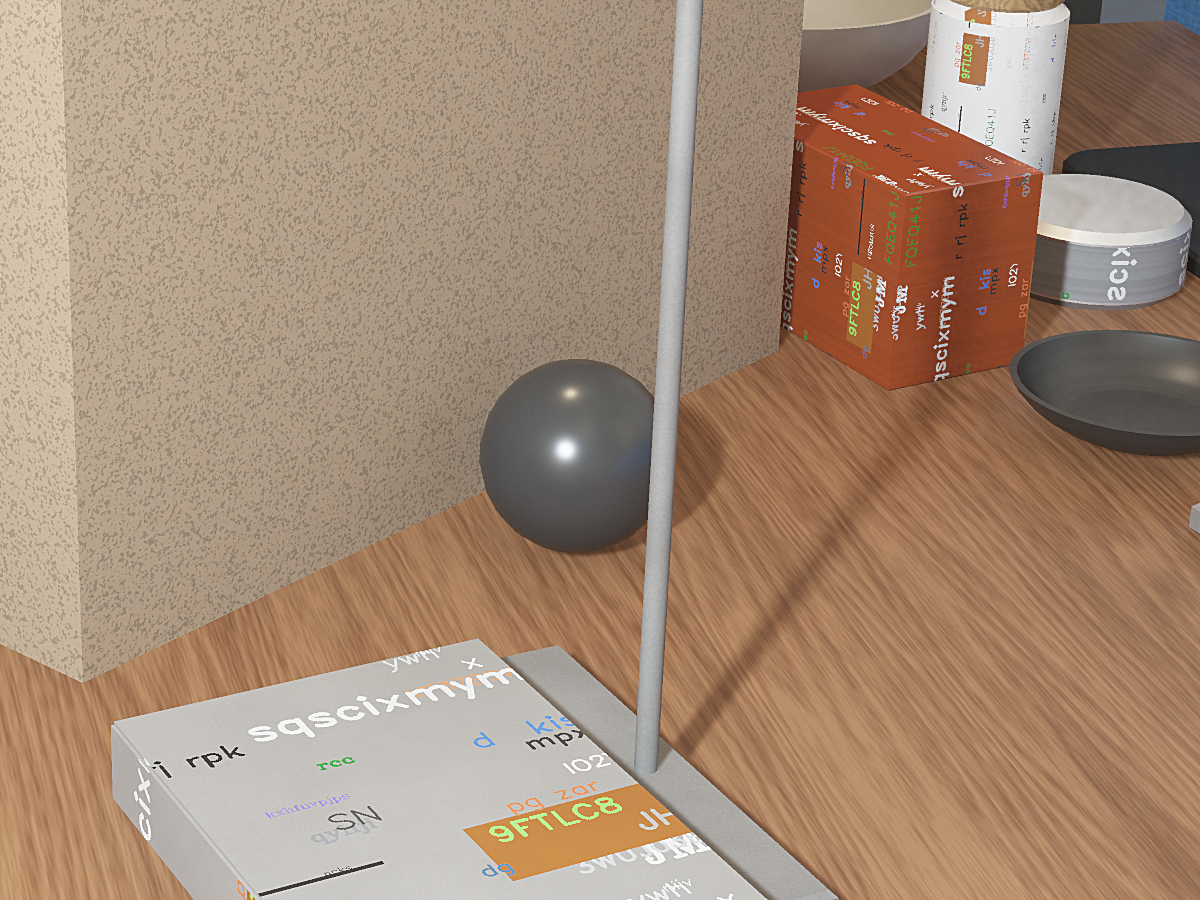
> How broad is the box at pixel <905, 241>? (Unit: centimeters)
It's about 10.1cm across.
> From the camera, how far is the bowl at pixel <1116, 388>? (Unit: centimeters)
Estimated at 115.7cm.
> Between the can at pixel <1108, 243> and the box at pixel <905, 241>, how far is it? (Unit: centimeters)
14.0cm
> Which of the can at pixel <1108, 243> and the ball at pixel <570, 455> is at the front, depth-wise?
Going with the ball.
